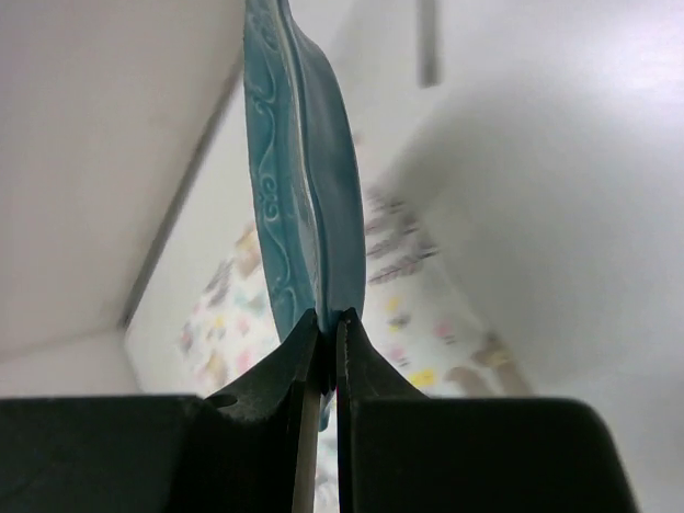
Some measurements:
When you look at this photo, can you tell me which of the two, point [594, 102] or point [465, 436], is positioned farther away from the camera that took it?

point [594, 102]

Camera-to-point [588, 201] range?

28.0cm

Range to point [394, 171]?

39.1cm

